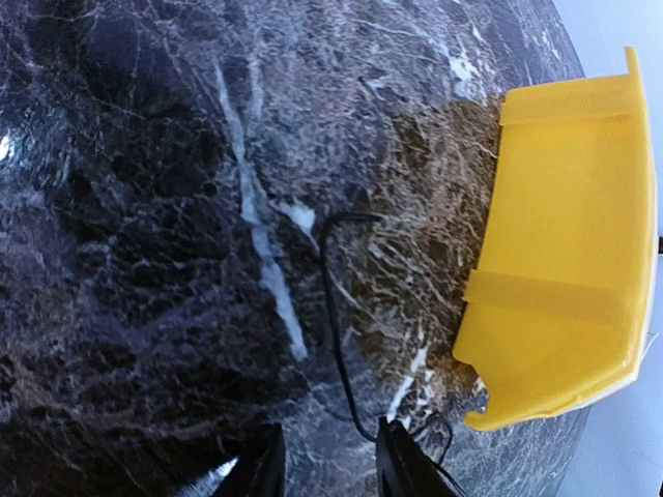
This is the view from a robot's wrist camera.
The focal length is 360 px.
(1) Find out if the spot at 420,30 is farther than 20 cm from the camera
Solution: no
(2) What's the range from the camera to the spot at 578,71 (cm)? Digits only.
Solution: 29.1
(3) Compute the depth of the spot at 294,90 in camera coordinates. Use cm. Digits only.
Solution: 9.4
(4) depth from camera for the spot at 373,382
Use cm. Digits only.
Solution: 12.1
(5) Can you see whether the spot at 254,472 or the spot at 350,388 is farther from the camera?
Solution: spot at 350,388
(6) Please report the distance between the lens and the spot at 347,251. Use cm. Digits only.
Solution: 10.9
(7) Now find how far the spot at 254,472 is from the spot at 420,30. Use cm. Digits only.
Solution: 16.2
